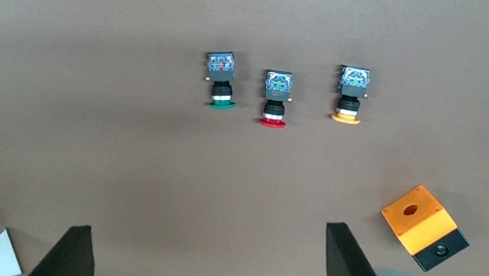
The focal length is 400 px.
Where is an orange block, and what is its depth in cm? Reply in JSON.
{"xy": [422, 227], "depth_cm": 51.6}
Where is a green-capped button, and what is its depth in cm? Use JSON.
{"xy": [220, 79], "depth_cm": 54.1}
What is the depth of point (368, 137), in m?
0.574
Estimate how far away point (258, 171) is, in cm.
59.3
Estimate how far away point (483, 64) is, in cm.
54.4
